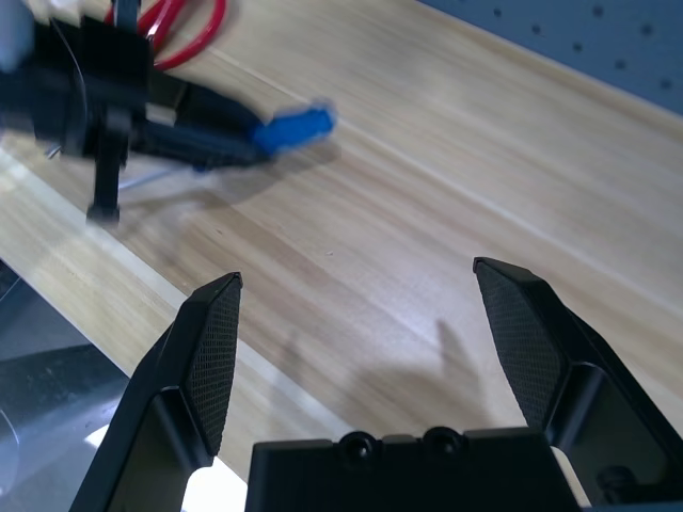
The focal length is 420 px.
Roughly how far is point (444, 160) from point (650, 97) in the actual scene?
125 mm.
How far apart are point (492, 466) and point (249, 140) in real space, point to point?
220 mm.
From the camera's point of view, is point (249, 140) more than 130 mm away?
Yes.
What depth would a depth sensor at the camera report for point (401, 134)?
256 mm.
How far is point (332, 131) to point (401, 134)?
43 mm.
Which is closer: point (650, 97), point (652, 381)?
Point (652, 381).
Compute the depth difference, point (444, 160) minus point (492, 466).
188 mm.
